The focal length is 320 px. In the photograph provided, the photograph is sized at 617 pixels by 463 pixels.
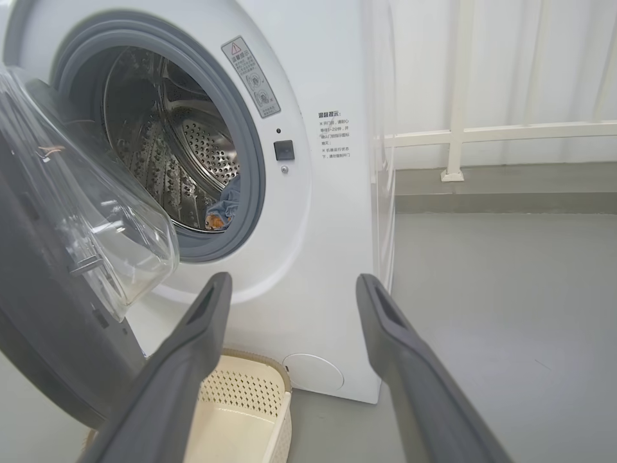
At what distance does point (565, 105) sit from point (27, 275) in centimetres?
145.4

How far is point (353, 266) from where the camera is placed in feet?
1.337

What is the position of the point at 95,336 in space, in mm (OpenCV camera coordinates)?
(-137, 67, 185)

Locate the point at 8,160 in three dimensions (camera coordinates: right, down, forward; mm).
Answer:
(-161, -39, 156)

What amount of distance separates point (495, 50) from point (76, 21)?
1195 mm

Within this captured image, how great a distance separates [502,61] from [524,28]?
0.328ft

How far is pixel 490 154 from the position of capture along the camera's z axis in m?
1.302

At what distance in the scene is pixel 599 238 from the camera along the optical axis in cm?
94.4

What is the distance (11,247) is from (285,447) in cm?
44.4

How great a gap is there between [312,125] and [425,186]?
100.2cm

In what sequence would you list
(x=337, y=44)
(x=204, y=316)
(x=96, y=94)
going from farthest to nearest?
(x=96, y=94) → (x=337, y=44) → (x=204, y=316)

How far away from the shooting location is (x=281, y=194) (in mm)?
407

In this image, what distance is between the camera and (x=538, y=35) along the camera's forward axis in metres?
1.034

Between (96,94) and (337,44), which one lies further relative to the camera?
(96,94)

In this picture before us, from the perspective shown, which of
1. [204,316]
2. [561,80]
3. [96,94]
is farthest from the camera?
[561,80]

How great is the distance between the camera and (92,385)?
0.183 meters

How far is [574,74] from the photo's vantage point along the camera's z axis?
1065 mm

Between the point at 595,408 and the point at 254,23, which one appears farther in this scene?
the point at 595,408

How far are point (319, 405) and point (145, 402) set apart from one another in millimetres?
602

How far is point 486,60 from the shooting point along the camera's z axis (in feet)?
3.655

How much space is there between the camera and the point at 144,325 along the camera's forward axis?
623mm

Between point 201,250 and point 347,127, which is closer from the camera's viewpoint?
point 347,127

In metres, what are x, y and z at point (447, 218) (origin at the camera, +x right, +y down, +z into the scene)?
(0.492, -0.042, 1.167)
